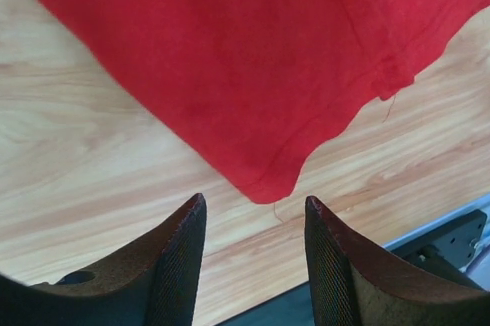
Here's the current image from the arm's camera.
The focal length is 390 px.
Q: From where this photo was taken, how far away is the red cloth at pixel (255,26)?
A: 18.3 centimeters.
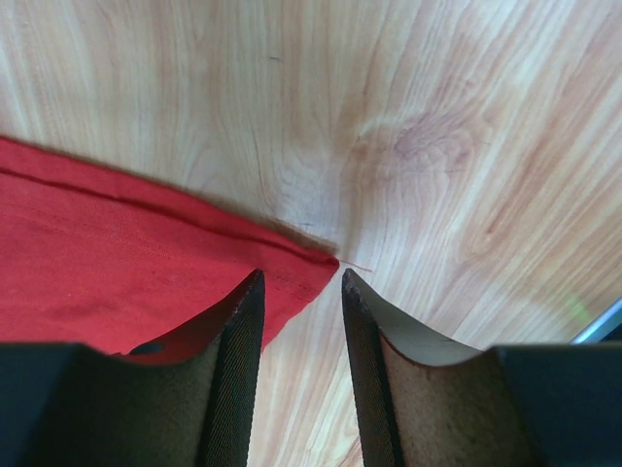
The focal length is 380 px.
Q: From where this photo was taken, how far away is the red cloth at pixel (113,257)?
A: 15.5 centimeters.
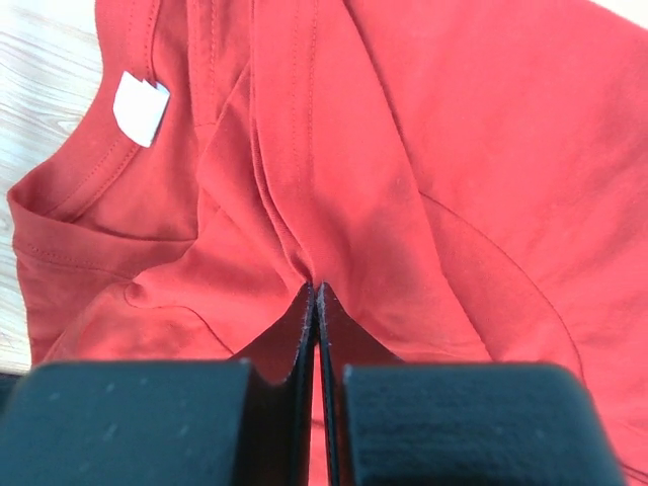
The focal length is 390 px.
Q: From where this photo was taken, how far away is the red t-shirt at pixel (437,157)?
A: 15.7 centimeters.
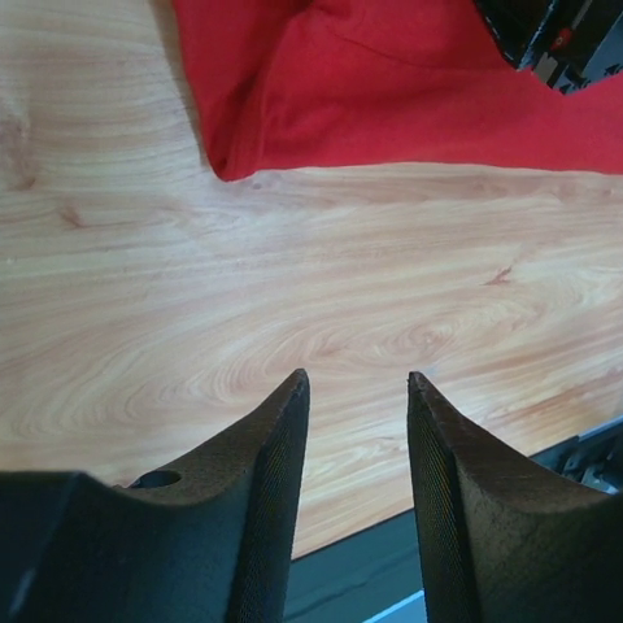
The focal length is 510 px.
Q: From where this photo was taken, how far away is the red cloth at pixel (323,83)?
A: 20.9 centimeters.
